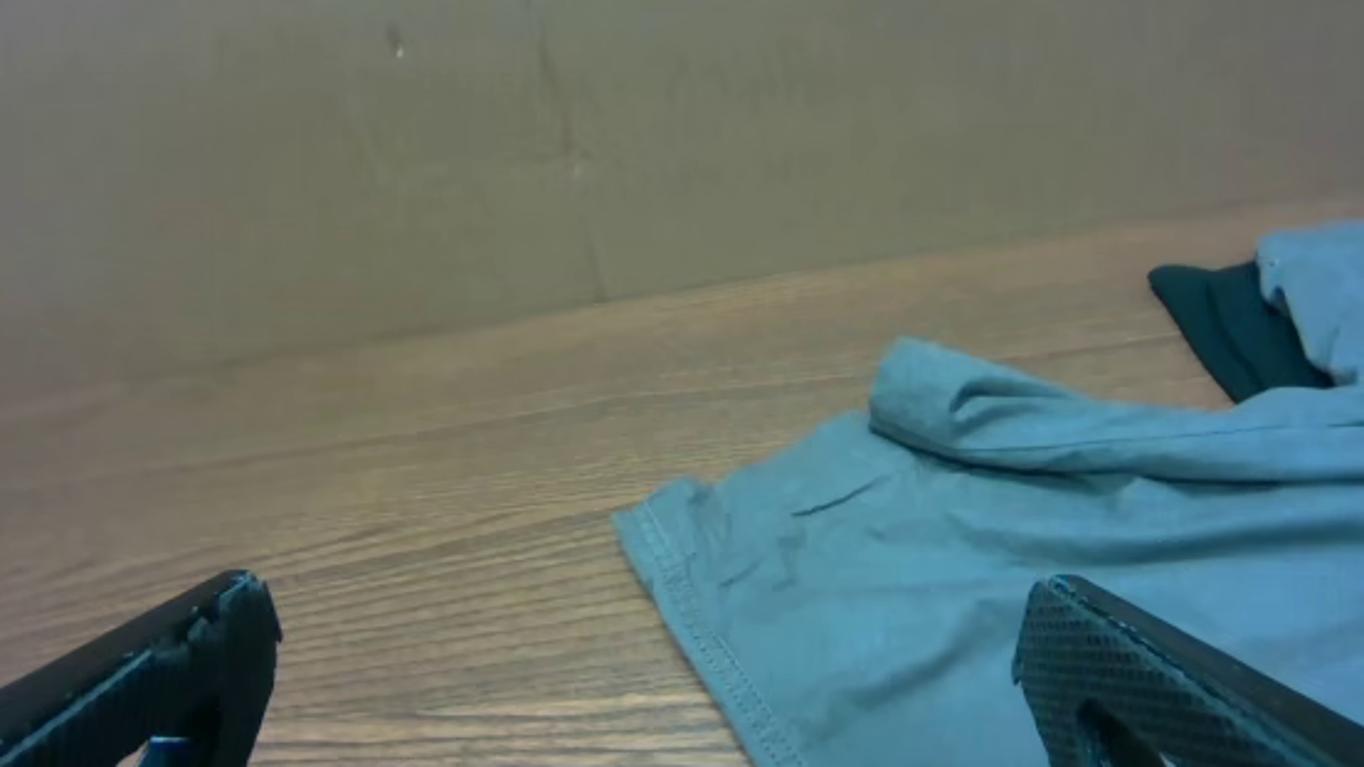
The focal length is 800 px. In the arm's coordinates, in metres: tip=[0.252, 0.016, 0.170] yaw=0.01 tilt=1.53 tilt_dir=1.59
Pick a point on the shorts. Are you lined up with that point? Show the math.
Shorts: at (1049, 548)
Going straight down, the gripper lands: below the picture
Offset right in the picture: about 0.130 m
Offset up in the picture: about 0.181 m
Picture right, in the arm's axes = (cos(yaw), sin(yaw)) = (cos(0.01), sin(0.01)) = (1.000, 0.010)
Picture up, in the arm's axes = (-sin(yaw), cos(yaw)) = (-0.010, 1.000)
Move = offset right * picture right + offset up * picture up = 0.130 * (1.000, 0.010) + 0.181 * (-0.010, 1.000) = (0.128, 0.182) m
Target = tip + move = (0.252, 0.016) + (0.128, 0.182) = (0.380, 0.198) m
Length of the move = sqrt(0.128^2 + 0.182^2) = 0.223 m
Lined up (within 0.02 m)? 0.223 >= 0.02, so no
